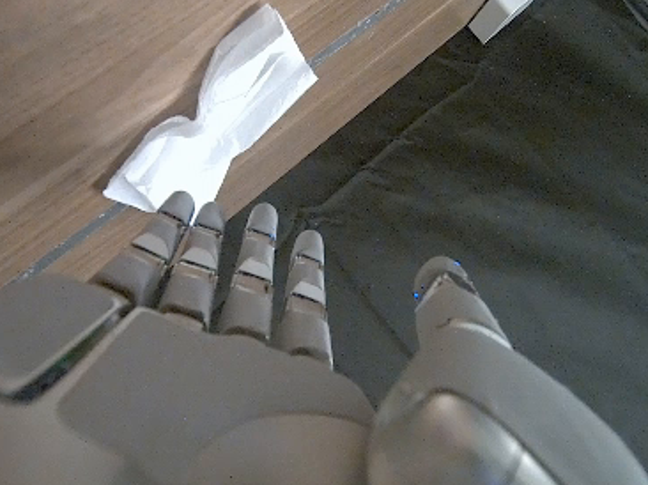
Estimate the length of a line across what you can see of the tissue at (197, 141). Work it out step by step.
Actual size ≈ 14.4 cm
Edge pixels: (139, 208), (291, 35)
Apparent size = sqrt((291 - 139)^2 + (208 - 35)^2) = 230 px
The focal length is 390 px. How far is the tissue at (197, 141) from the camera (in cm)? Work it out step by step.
Depth = focal length * actual size / apparent size = 390 * 14.4 / 230 = 24.4 cm
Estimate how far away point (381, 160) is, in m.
0.62
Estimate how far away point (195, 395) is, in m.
0.06
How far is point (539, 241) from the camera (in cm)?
62.3
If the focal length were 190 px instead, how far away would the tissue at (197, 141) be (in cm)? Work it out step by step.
Depth = focal length * actual size / apparent size = 190 * 14.4 / 230 = 11.9 cm
